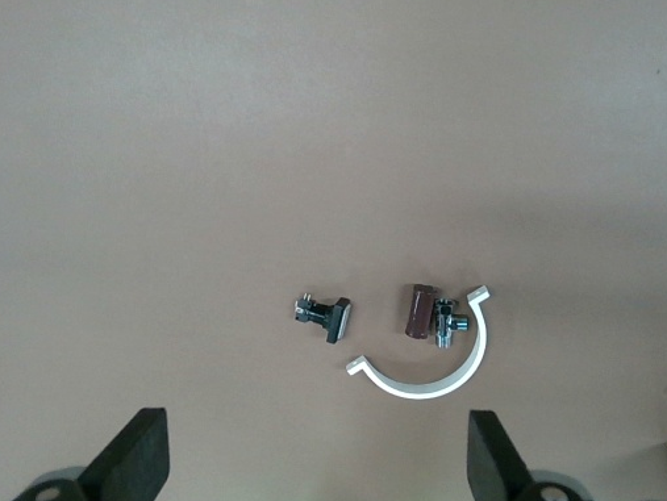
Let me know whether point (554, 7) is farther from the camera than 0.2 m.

yes

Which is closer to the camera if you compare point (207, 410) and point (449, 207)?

That would be point (449, 207).

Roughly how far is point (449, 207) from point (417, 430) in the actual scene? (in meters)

Around 0.297 m.

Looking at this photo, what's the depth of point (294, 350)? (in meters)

I'd say 0.657 m.

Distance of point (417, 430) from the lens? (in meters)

Approximately 0.666 m.

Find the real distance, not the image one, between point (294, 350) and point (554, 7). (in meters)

Somewhere around 0.501 m.

